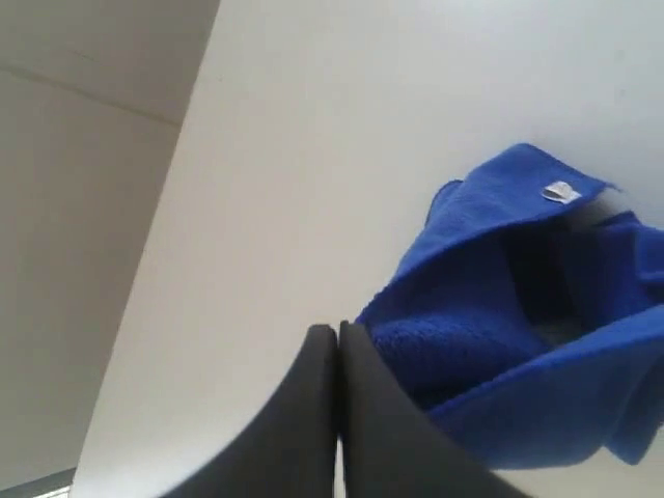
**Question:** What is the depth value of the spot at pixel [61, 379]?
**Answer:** The camera is 70.7 cm from the spot at pixel [61, 379].

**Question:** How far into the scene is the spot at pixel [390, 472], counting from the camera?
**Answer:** Its depth is about 6.4 cm.

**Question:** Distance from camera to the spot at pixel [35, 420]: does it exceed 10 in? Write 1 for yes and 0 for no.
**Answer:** 1

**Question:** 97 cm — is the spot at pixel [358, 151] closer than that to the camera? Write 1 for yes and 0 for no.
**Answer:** 1

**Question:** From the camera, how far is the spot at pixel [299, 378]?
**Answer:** Maybe 9.0 cm.

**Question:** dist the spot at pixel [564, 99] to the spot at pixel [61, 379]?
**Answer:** approx 70.1 cm

